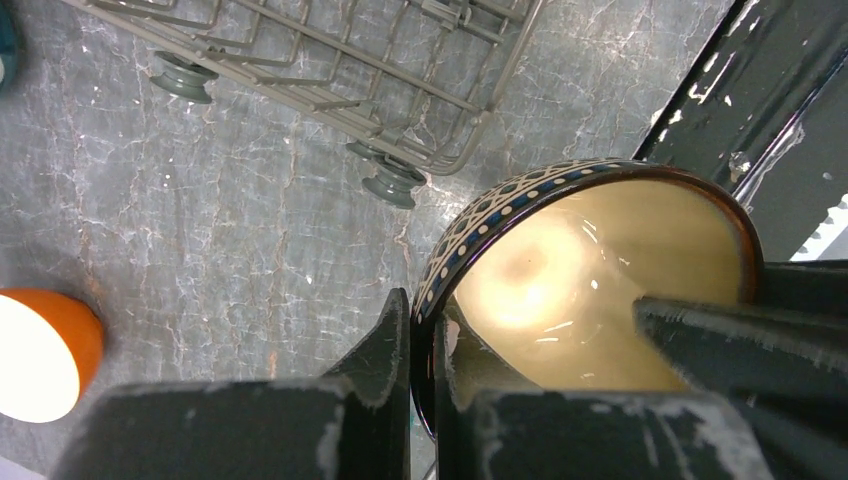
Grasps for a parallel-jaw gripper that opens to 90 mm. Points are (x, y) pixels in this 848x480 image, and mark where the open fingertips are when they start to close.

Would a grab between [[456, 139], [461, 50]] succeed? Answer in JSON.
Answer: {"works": false, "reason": "misses"}

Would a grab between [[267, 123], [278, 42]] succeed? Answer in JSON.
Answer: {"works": true}

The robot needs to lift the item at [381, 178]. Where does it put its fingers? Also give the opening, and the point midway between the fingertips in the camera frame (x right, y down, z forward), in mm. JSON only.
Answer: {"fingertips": [[295, 119], [313, 67]], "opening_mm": 28, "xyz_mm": [-66, -76, 224]}

